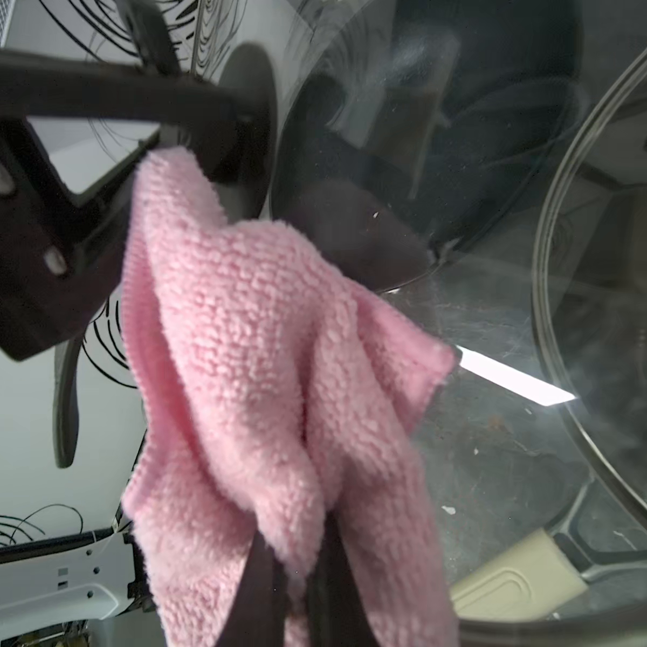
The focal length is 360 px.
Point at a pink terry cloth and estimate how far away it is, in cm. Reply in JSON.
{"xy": [286, 373], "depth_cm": 7.7}
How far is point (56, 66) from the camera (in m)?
0.079
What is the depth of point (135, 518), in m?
0.089
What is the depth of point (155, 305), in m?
0.087
